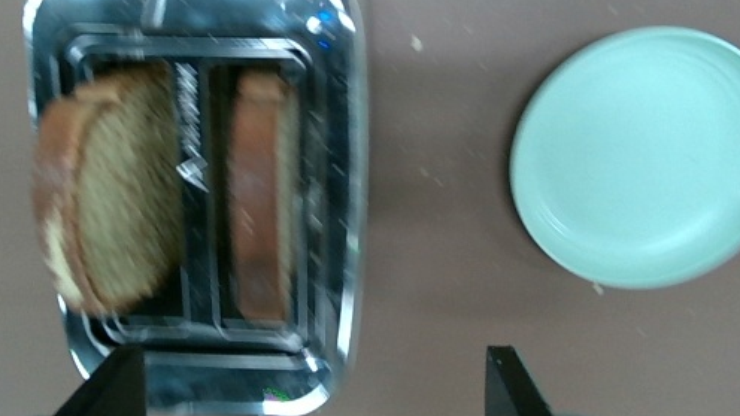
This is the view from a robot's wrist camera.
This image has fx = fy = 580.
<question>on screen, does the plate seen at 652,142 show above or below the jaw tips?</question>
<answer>above</answer>
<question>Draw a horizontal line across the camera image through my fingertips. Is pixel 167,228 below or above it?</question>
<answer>above</answer>
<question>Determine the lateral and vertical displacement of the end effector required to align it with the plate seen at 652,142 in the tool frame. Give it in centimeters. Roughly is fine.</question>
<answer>right by 23 centimeters, up by 4 centimeters</answer>
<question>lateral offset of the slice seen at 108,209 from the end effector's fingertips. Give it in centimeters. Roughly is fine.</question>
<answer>left by 9 centimeters</answer>
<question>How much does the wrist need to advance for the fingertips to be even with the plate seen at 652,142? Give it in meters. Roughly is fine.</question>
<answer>0.27 meters</answer>
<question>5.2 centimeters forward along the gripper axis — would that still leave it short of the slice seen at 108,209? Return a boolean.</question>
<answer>true</answer>
